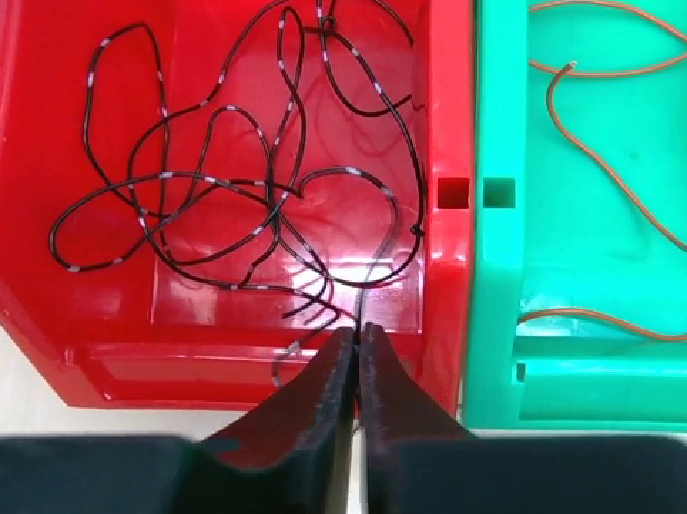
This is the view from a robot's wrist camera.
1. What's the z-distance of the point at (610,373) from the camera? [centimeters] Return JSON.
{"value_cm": 15}
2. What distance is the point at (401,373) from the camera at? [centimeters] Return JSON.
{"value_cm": 11}
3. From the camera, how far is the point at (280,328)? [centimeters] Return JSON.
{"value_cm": 20}
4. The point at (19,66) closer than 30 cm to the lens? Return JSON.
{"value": true}
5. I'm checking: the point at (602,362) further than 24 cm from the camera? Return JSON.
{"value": false}
